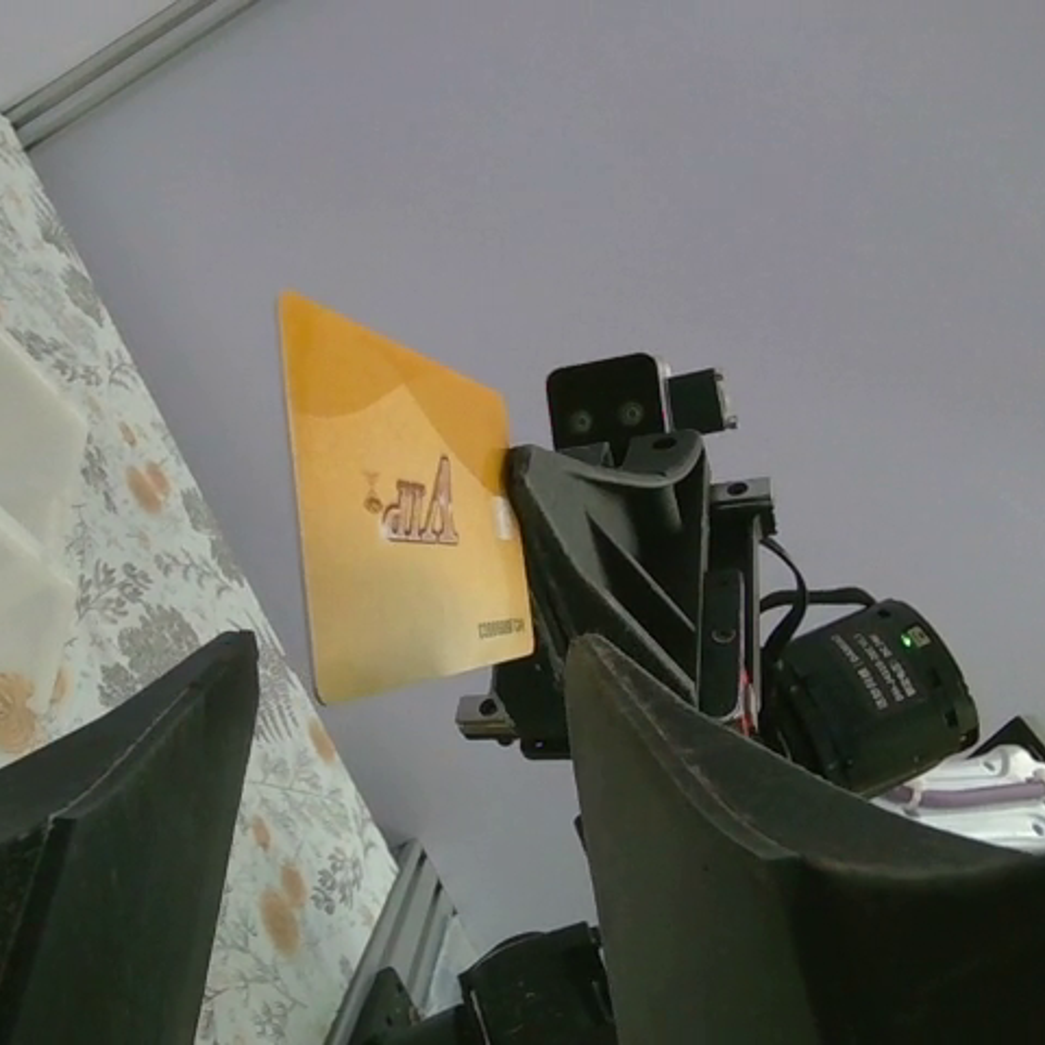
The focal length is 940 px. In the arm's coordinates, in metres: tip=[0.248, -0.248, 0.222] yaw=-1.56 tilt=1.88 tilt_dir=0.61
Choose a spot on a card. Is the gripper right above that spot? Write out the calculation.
Card: at (403, 525)
Spot straight below the gripper: (413, 650)
Offset right in the picture ≈ -0.018 m
Offset up in the picture ≈ -0.001 m
Picture right, in the arm's axes = (cos(yaw), sin(yaw)) = (cos(-1.56), sin(-1.56)) = (0.011, -1.000)
Picture up, in the arm's axes = (-sin(yaw), cos(yaw)) = (1.000, 0.011)
Move = offset right · picture right + offset up · picture up = -0.018 · (0.011, -1.000) + (-0.001) · (1.000, 0.011) = (-0.001, 0.018) m
Target = tip + move = (0.248, -0.248) + (-0.001, 0.018) = (0.247, -0.230) m
Distance to move = √((-0.001)² + 0.018²) = 0.018 m
Lined up (within 0.02 m)? 0.018 < 0.02, so yes
